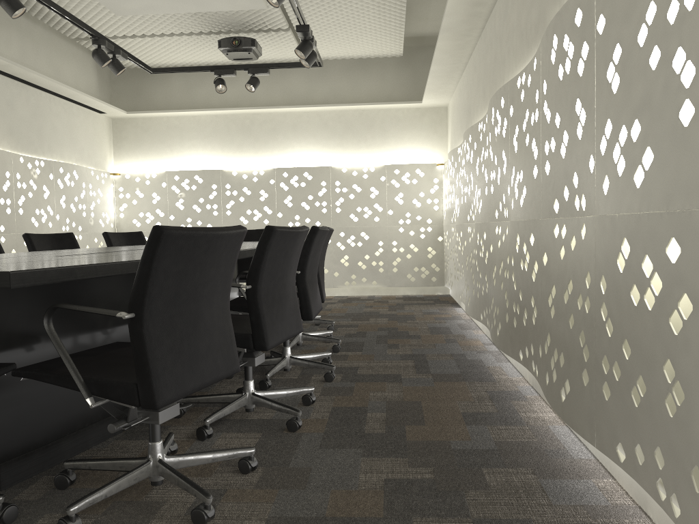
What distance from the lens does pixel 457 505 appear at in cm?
160

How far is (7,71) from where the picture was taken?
15.4 feet

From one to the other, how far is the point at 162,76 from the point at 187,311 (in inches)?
227

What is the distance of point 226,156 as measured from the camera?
6.67 meters

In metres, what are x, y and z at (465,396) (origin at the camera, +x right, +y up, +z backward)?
(0.50, -0.58, -2.62)

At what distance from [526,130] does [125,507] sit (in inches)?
78.3

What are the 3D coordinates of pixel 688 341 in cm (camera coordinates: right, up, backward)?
(65, -15, -115)

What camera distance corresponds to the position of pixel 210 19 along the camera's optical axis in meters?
4.99

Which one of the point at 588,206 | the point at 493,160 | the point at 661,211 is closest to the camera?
the point at 661,211

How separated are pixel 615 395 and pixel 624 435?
0.33 ft

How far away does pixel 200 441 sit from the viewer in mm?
2128

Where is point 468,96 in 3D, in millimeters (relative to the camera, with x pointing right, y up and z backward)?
(938, 1304, -4768)

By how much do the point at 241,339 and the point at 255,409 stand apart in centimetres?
47

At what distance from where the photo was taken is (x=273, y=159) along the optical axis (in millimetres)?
6640

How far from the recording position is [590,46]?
5.49 feet

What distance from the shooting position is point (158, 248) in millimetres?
1434

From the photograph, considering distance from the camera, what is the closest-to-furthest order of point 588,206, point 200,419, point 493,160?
point 588,206, point 200,419, point 493,160

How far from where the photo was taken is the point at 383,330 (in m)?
4.36

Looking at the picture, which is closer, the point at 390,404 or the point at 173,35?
the point at 390,404

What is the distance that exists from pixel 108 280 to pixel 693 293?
1.85 meters

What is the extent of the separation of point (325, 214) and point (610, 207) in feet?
16.7

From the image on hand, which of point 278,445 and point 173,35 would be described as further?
point 173,35
